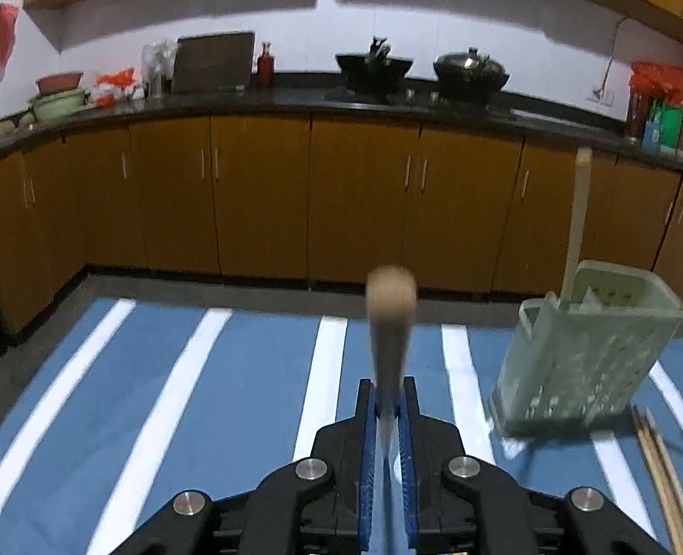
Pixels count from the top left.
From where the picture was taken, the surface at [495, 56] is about 1564 mm away.
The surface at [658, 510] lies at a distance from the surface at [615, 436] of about 91 mm.
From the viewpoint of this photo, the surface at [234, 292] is 1624 mm away.
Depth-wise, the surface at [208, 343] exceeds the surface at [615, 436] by 104 mm.
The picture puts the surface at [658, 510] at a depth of 205 mm.
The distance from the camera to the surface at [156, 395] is 323 mm.
